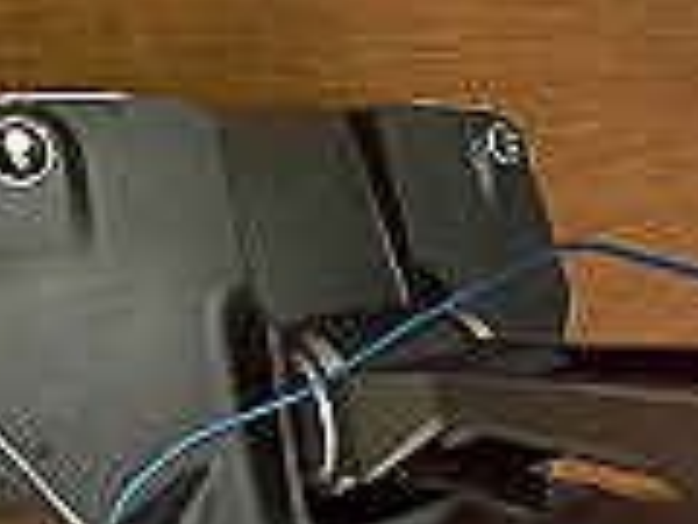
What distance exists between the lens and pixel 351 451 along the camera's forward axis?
1.231 ft

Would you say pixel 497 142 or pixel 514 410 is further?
pixel 497 142

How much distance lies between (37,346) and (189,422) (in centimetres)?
13.0

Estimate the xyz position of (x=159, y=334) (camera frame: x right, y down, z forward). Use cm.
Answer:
(-15.6, 6.0, 42.1)

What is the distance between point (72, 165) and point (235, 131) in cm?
18.6

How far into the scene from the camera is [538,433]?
0.265 m

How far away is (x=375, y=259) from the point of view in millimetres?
584

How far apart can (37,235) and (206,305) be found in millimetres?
145

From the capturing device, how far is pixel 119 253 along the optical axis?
16.69 inches

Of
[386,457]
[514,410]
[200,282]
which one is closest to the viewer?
[514,410]

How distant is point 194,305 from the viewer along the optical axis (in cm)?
43.9

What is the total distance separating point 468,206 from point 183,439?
40.4 centimetres

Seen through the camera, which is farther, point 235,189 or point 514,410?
point 235,189

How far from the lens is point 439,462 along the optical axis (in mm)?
354

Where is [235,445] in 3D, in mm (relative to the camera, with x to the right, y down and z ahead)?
(-92, 149, 421)

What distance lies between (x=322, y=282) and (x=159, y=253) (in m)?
0.171

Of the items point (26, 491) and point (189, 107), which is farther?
point (189, 107)

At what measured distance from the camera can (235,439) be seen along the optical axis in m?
0.422

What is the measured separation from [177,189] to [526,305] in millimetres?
420

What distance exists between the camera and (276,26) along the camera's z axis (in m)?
0.668

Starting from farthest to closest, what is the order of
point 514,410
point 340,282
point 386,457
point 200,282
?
point 340,282 > point 200,282 > point 386,457 > point 514,410

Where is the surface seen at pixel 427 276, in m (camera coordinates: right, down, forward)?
(0.083, 0.016, 0.576)

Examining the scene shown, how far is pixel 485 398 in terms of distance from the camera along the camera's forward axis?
0.292 m
